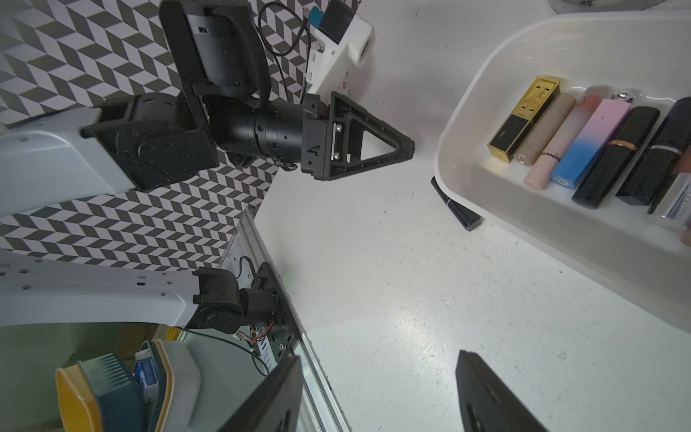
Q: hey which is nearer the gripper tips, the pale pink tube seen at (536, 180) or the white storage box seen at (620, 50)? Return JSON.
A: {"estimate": "pale pink tube"}
